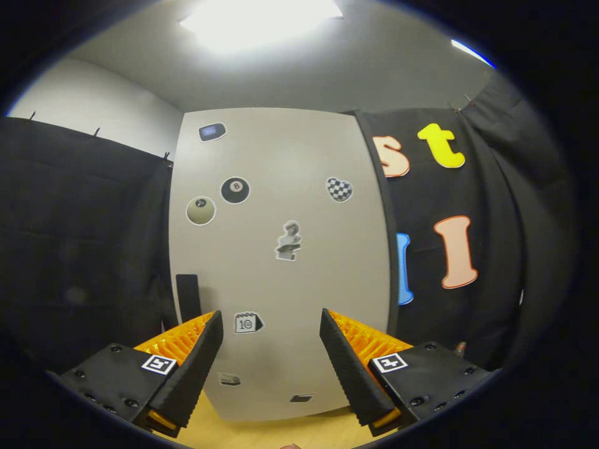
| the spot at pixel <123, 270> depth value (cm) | 70 |
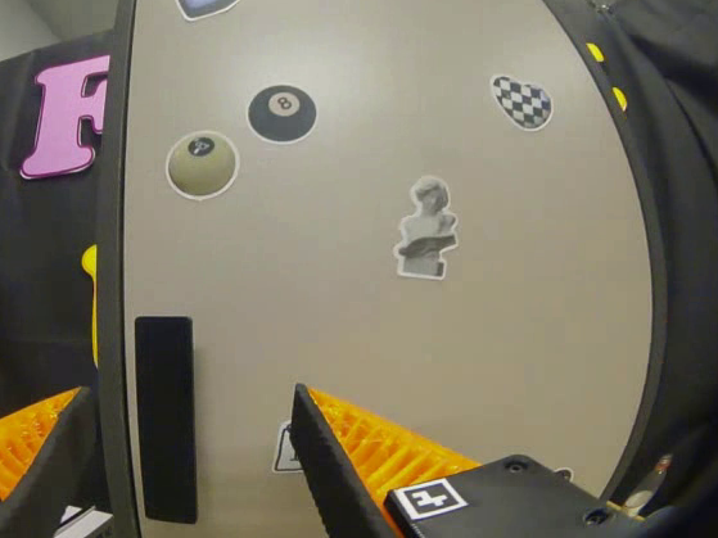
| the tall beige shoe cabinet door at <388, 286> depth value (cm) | 24 |
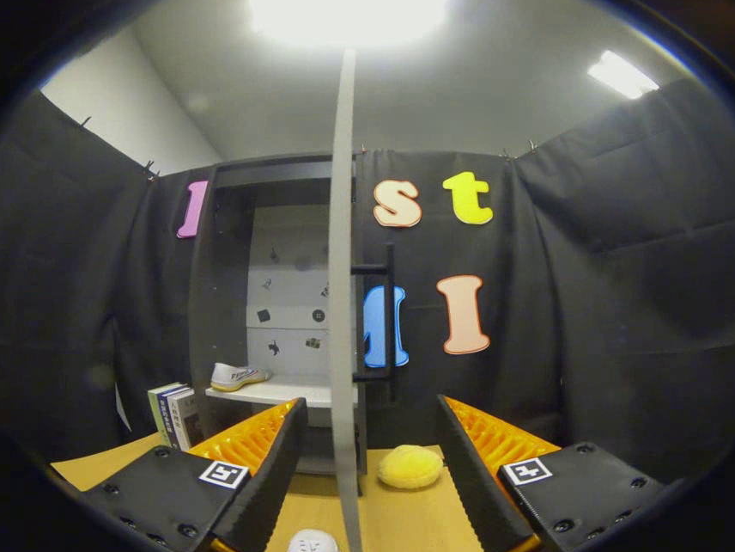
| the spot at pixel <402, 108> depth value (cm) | 176 |
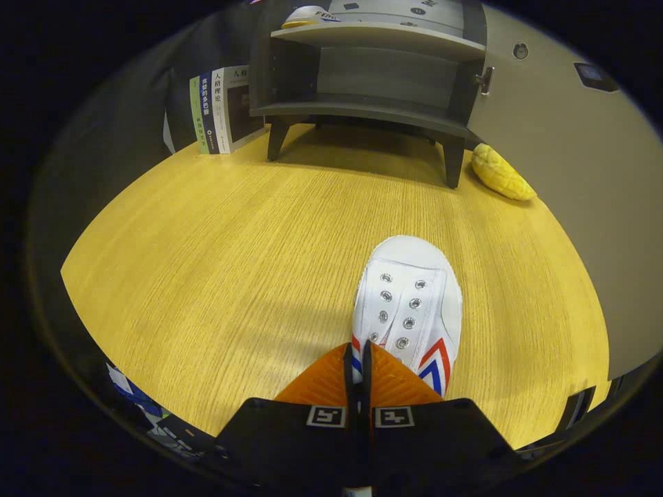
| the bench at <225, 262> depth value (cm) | 22 |
